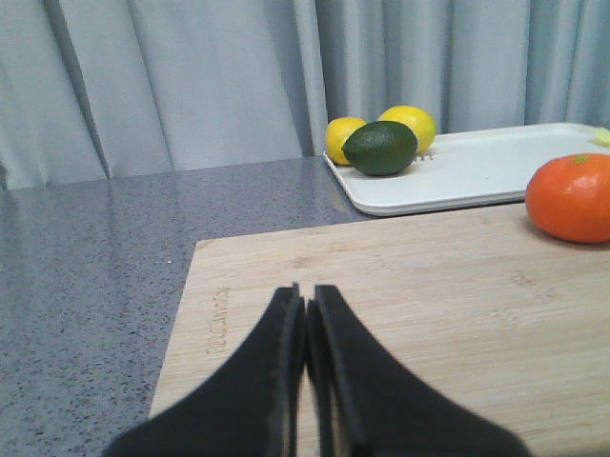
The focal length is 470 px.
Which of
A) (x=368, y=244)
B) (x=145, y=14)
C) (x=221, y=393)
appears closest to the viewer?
(x=221, y=393)

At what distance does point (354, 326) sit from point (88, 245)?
39.0cm

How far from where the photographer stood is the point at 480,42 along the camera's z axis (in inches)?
24.69

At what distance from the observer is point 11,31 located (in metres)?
0.555

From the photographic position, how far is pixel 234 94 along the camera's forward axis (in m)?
0.631

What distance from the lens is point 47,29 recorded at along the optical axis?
55.9cm

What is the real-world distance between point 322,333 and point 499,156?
0.557m

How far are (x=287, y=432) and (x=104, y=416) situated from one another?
0.193 m

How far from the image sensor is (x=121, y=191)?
22.71 inches

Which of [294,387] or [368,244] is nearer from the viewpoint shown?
[294,387]

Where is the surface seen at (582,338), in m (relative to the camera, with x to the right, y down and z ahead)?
(0.134, 0.063, 0.230)

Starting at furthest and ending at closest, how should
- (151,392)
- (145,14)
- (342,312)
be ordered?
(145,14) → (151,392) → (342,312)

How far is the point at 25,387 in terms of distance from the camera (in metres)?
0.249

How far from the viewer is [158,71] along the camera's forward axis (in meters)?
0.604

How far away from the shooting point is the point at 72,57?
58.4 centimetres

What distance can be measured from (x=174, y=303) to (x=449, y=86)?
525mm

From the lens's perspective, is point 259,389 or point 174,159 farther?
point 174,159

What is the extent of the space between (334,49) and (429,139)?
0.183 m

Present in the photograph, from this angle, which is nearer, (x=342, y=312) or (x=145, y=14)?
(x=342, y=312)

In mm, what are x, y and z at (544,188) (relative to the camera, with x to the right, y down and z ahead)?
(165, -15, 327)

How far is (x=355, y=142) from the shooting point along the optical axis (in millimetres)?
526

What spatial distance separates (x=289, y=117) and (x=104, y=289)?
1.257 ft

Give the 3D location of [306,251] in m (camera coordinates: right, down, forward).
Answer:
(0.001, 0.031, 0.342)
